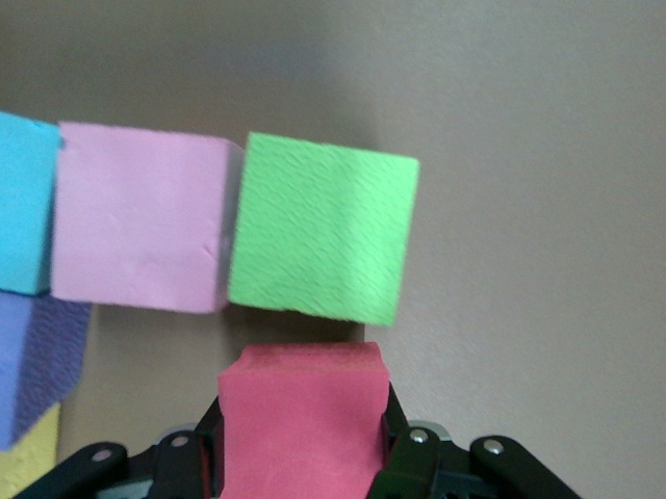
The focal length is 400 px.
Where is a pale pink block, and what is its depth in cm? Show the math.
Position in the image: (147, 200)
Edges: (134, 306), (152, 131)
Size in the image = sqrt((152 - 134)**2 + (306 - 131)**2) = 176 px
Real size ~ 6.3 cm
Distance from the camera = focal length * real size / size in the image = 400 * 6.3 / 176 = 14.3 cm
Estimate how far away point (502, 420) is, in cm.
21.0
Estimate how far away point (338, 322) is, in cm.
20.6
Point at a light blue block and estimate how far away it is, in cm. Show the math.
Position in the image: (28, 142)
Edges: (30, 120), (30, 293)
Size in the image = 293 - 120 = 173 px
Real size ~ 6.1 cm
Distance from the camera = focal length * real size / size in the image = 400 * 6.1 / 173 = 14.1 cm
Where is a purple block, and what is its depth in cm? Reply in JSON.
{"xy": [43, 327], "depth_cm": 15.8}
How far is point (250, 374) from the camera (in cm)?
13.6
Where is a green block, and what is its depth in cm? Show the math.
Position in the image: (325, 210)
Edges: (308, 313), (335, 145)
Size in the image = sqrt((335 - 308)**2 + (313 - 145)**2) = 170 px
Real size ~ 6.1 cm
Distance from the camera = focal length * real size / size in the image = 400 * 6.1 / 170 = 14.4 cm
